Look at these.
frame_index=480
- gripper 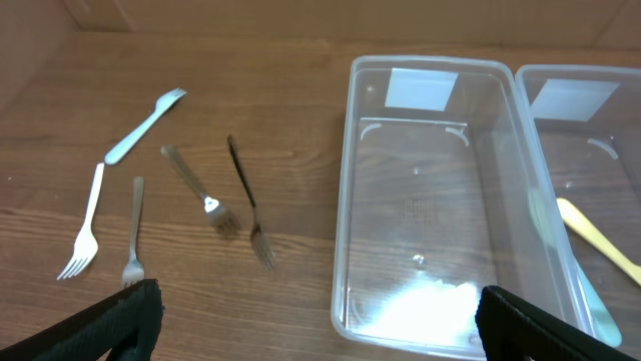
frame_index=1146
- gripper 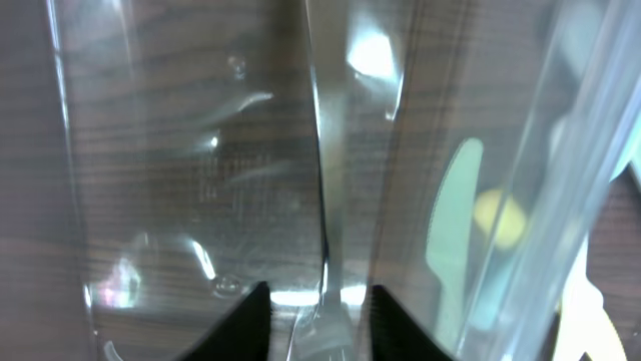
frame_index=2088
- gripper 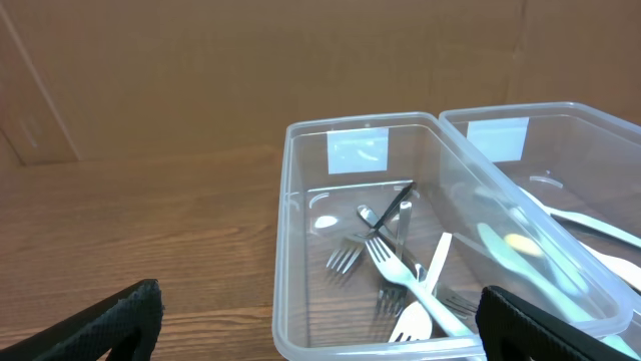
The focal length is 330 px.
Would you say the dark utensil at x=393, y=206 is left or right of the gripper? right
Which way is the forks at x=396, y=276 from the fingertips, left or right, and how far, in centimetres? 6.8 to the right
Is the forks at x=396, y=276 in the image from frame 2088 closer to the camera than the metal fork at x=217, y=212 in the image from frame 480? Yes.
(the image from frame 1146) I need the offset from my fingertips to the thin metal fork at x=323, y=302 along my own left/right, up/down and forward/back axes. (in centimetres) 0.2 to the right, then 7.8 down, then 7.2 forward
